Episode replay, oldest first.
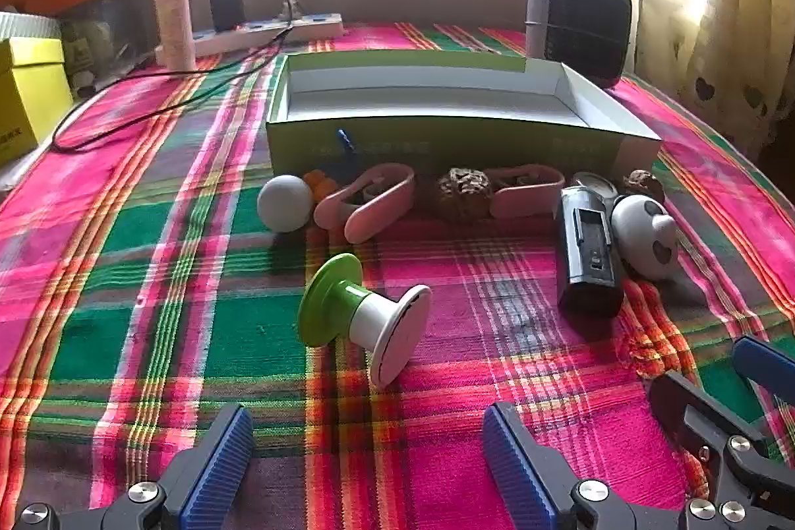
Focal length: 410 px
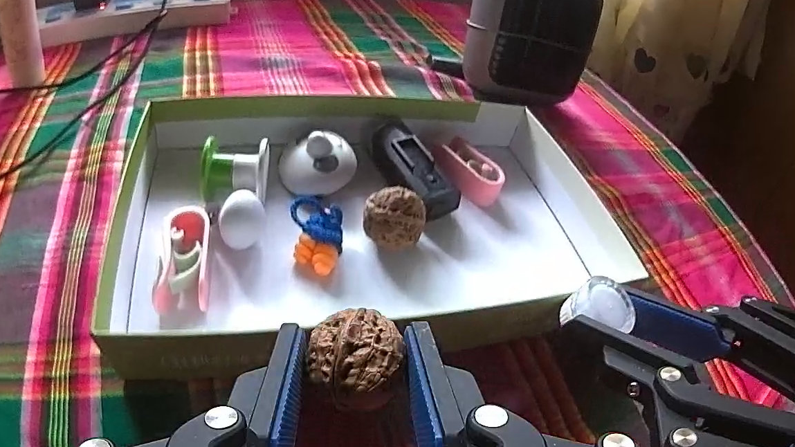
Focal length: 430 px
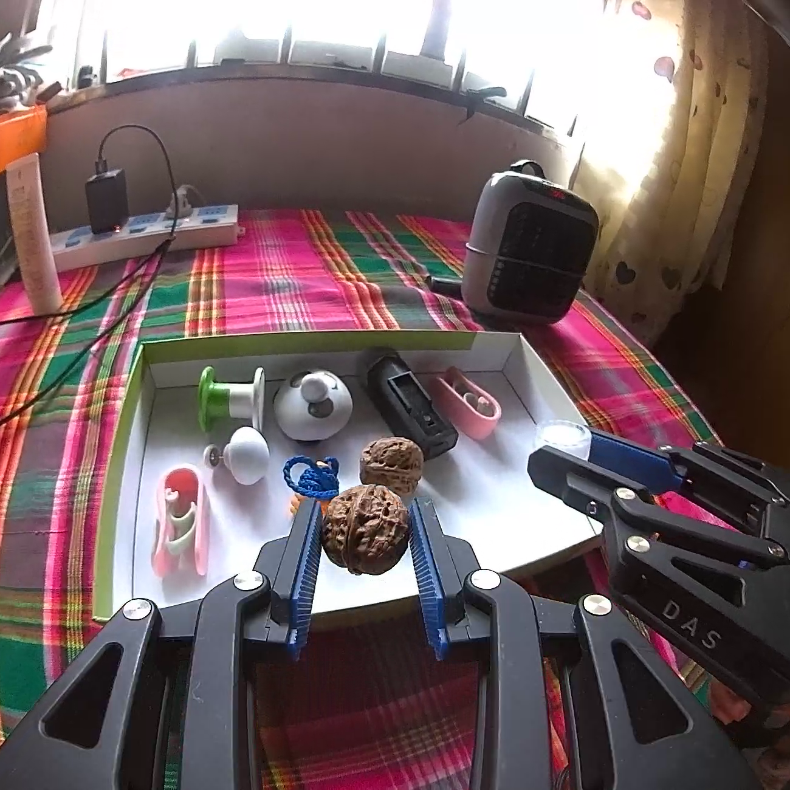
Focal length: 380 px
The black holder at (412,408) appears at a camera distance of 195 mm.
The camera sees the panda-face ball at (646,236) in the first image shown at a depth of 158 mm.
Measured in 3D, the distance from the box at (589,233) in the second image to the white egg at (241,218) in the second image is 187 mm.
